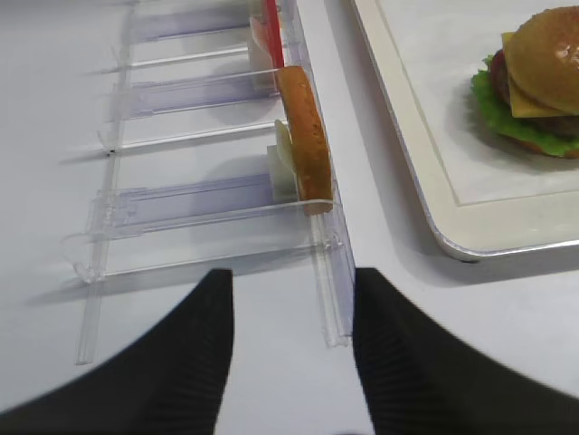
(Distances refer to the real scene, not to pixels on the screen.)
* **d(pixel (222, 163), pixel (44, 244)):** 0.157 meters
* **depth of pixel (551, 261):** 0.326 meters
* **closer to camera (pixel (298, 365) vs pixel (222, 163)):** Pixel (298, 365)
* **pixel (58, 323) distance from viewpoint:** 0.323 meters
* **pixel (9, 113) range from camera:** 0.447 meters
* **straight-line distance pixel (58, 323) to pixel (551, 261):** 0.360 meters
